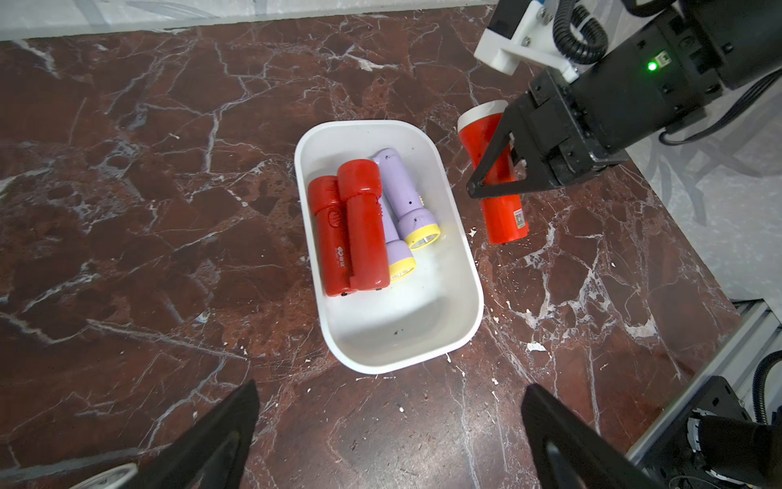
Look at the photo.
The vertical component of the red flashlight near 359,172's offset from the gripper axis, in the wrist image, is 2 cm up.
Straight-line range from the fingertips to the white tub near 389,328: 22 cm.
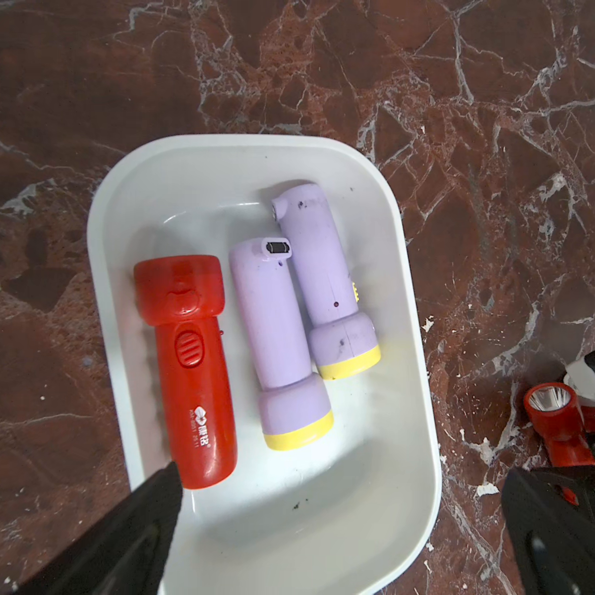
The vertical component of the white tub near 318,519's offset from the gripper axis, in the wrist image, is 15 cm down.
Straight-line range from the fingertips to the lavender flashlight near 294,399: 11 cm.
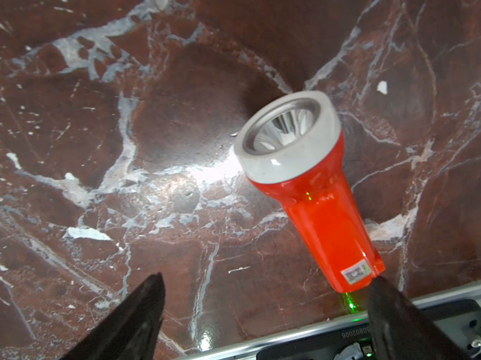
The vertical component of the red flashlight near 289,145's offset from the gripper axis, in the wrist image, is 5 cm up.
